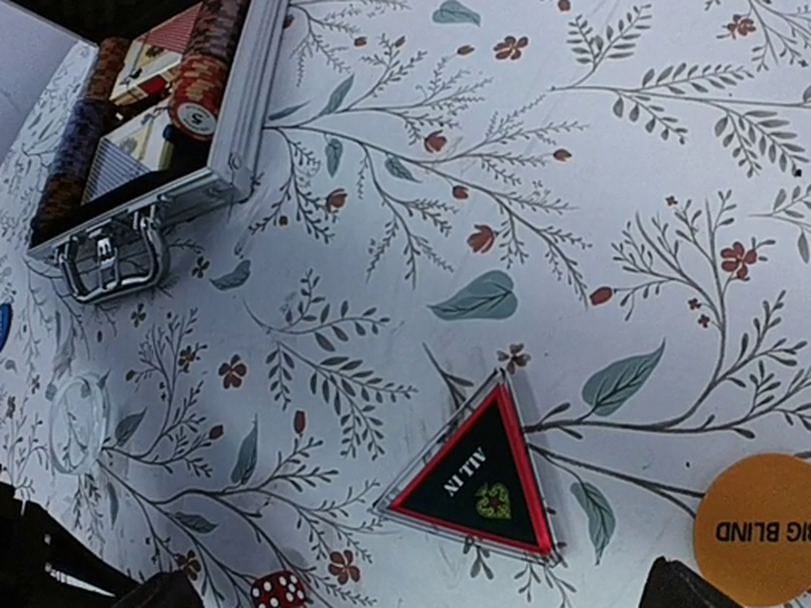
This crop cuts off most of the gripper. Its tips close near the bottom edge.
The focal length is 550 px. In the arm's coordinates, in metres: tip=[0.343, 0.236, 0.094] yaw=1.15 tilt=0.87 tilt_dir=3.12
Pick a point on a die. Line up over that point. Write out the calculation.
Die: pixel (277, 592)
Going straight down, the gripper lands at: (528, 560)
Offset right in the picture: about -0.093 m
Offset up in the picture: about -0.014 m
Picture right, in the arm's axes = (cos(yaw), sin(yaw)) = (cos(1.15), sin(1.15)) = (0.408, 0.913)
Picture up, in the arm's axes = (-sin(yaw), cos(yaw)) = (-0.913, 0.408)
Move = offset right * picture right + offset up * picture up = -0.093 * (0.408, 0.913) + (-0.014) * (-0.913, 0.408) = (-0.025, -0.091) m
New position = tip + move = (0.343, 0.236) + (-0.025, -0.091) = (0.318, 0.145) m
Distance to move = sqrt((-0.025)^2 + (-0.091)^2) = 0.094 m
Already lined up (within 0.02 m)? 0.094 >= 0.02, so no
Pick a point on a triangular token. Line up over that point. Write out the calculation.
Triangular token: pixel (477, 490)
Going straight down, the gripper lands at: (528, 560)
Offset right in the picture: about -0.015 m
Offset up in the picture: about 0.025 m
Picture right, in the arm's axes = (cos(yaw), sin(yaw)) = (cos(1.15), sin(1.15)) = (0.408, 0.913)
Picture up, in the arm's axes = (-sin(yaw), cos(yaw)) = (-0.913, 0.408)
Move = offset right * picture right + offset up * picture up = -0.015 * (0.408, 0.913) + 0.025 * (-0.913, 0.408) = (-0.029, -0.003) m
New position = tip + move = (0.343, 0.236) + (-0.029, -0.003) = (0.314, 0.233) m
Distance to move = sqrt((-0.029)^2 + (-0.003)^2) = 0.029 m
Already lined up (within 0.02 m)? 0.029 >= 0.02, so no
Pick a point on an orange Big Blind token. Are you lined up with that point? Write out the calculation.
Orange Big Blind token: pixel (768, 512)
Going straight down, the gripper lands at: (528, 560)
Offset right in the picture: about 0.079 m
Offset up in the picture: about 0.007 m
Picture right, in the arm's axes = (cos(yaw), sin(yaw)) = (cos(1.15), sin(1.15)) = (0.408, 0.913)
Picture up, in the arm's axes = (-sin(yaw), cos(yaw)) = (-0.913, 0.408)
Move = offset right * picture right + offset up * picture up = 0.079 * (0.408, 0.913) + 0.007 * (-0.913, 0.408) = (0.026, 0.075) m
New position = tip + move = (0.343, 0.236) + (0.026, 0.075) = (0.369, 0.311) m
Distance to move = sqrt(0.026^2 + 0.075^2) = 0.079 m
Lined up (within 0.02 m)? 0.079 >= 0.02, so no
